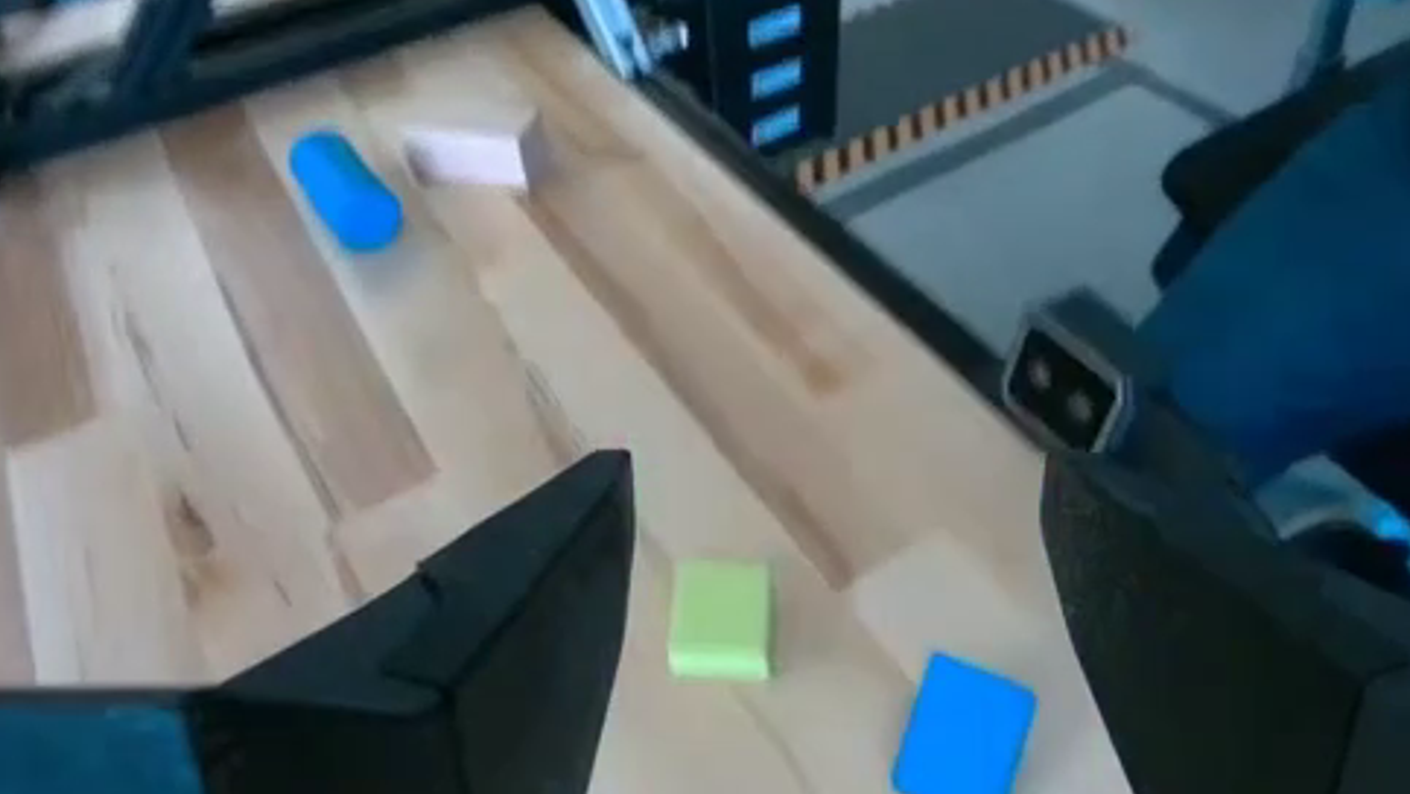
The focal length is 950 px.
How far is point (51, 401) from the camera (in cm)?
36.8
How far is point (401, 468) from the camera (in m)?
0.34
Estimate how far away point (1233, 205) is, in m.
0.86
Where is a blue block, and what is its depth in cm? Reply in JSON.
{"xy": [970, 722], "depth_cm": 25.1}
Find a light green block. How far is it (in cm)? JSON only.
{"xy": [716, 620], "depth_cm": 28.3}
